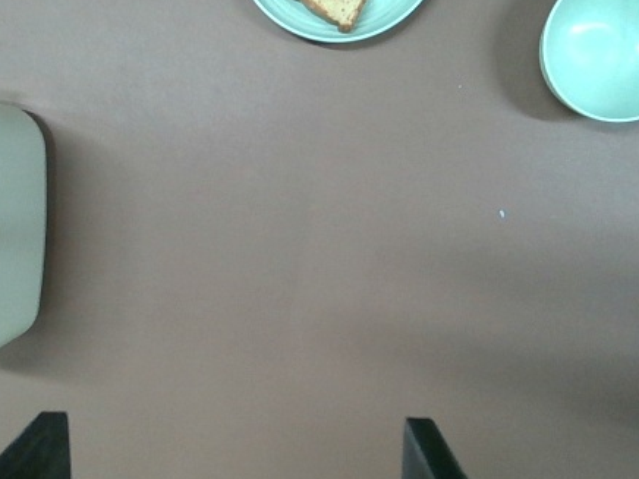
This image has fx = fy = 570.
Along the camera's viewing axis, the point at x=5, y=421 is 62 cm out.
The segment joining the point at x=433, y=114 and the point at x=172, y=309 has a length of 34 cm.
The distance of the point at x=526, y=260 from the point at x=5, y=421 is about 60 cm.
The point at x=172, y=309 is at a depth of 60 cm.
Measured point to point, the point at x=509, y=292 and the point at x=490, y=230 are 7 cm apart.
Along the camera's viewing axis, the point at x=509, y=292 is 59 cm out.
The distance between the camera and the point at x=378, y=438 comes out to 62 cm.
